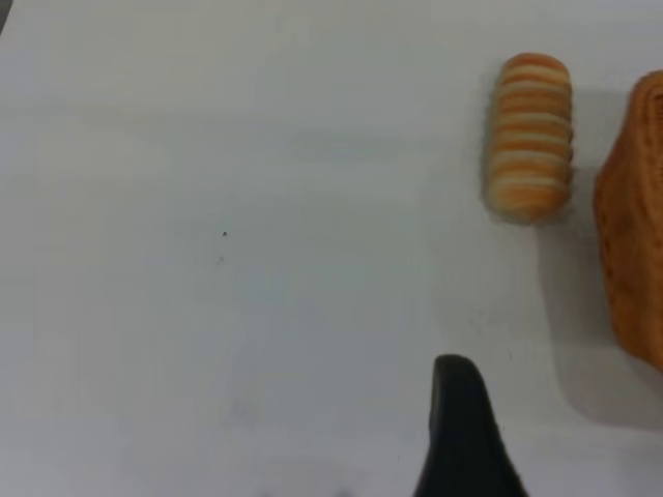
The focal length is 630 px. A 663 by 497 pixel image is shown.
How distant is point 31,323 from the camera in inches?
17.47

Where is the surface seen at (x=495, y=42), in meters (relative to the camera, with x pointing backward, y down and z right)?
(-0.566, -0.189, 0.139)

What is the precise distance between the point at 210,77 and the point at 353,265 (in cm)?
20.5

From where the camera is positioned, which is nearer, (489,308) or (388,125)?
(489,308)

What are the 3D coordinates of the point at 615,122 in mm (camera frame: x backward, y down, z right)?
(-539, -113, 233)

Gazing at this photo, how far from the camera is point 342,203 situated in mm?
495

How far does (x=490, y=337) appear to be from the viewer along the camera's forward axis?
1.509ft

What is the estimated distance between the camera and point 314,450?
42.2 centimetres

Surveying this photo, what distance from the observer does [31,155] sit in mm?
494

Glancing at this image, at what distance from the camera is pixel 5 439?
41.3 centimetres

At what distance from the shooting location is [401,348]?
45.2 cm

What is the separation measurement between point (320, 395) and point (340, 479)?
0.056 meters

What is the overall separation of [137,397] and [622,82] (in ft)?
1.546

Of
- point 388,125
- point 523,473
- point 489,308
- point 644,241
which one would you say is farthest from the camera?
point 388,125

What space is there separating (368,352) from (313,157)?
164mm

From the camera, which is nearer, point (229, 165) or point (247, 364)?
point (247, 364)

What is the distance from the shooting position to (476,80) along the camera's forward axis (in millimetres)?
549

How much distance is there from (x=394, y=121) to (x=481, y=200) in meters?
0.098

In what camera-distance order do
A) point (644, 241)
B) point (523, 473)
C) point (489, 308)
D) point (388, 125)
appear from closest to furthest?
point (644, 241)
point (523, 473)
point (489, 308)
point (388, 125)

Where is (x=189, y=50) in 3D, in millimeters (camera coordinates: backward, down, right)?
(-542, -175, -127)

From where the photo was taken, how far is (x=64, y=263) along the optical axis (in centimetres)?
46.2

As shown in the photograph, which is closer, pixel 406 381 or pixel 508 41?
pixel 406 381

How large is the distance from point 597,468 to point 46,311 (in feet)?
1.285
